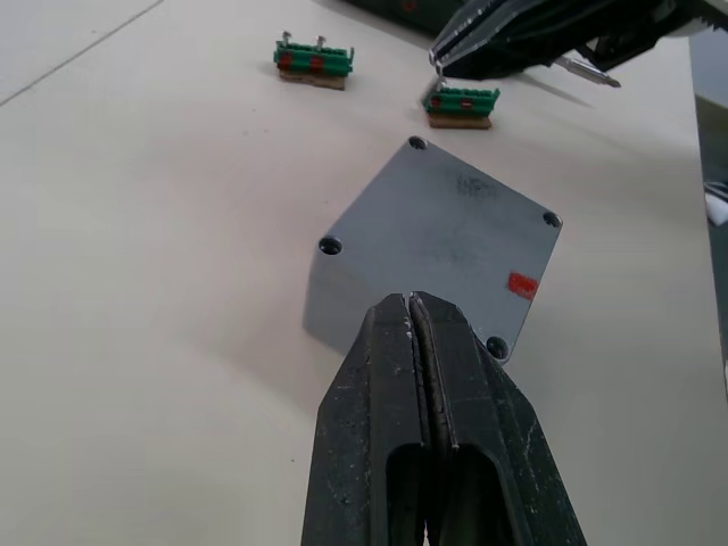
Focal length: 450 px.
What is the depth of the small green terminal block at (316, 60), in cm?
27.7
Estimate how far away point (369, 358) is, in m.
0.072
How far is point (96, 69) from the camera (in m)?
0.256
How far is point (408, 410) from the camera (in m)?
0.060
